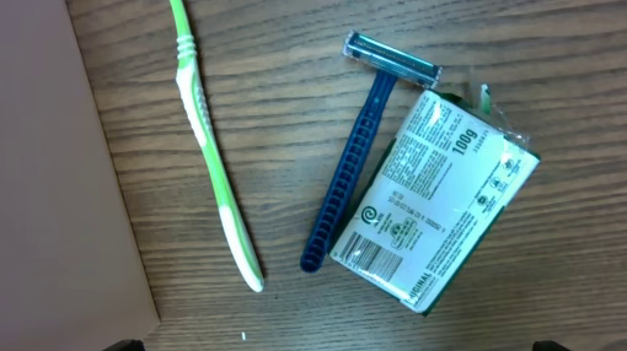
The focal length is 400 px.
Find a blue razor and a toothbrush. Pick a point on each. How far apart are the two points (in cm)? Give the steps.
Blue razor: pixel (396, 64), depth ≈ 17.2 cm
Toothbrush: pixel (188, 74), depth ≈ 18.9 cm
Offset in the image plane ≈ 9.6 cm
Depth offset = 18.9 - 17.2 = 1.7 cm
Distance = √(offset in the image plane² + depth offset²) = √(9.6² + 1.7²) = 9.7 cm
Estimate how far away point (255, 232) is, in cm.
21.3
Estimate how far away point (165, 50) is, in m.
0.20
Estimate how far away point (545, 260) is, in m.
0.20
